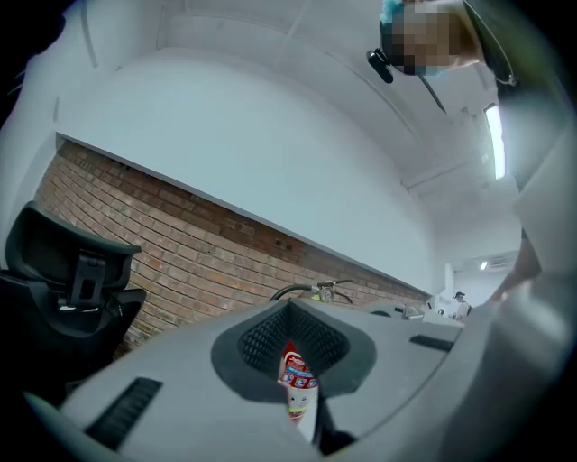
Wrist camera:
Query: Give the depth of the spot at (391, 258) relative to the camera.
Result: approx. 109.0cm
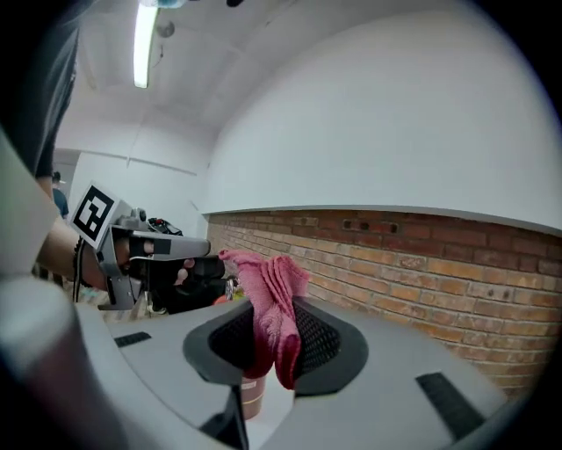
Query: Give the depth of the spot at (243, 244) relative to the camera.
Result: approx. 122.2cm
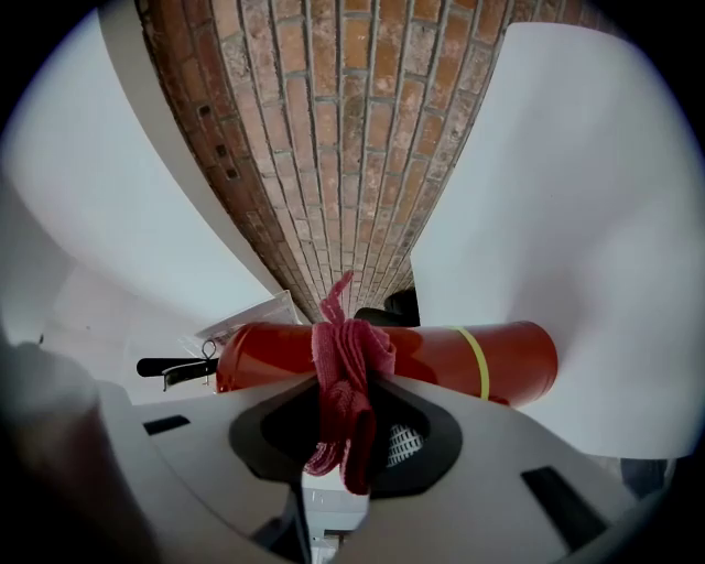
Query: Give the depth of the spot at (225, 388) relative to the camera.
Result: approx. 11.7cm
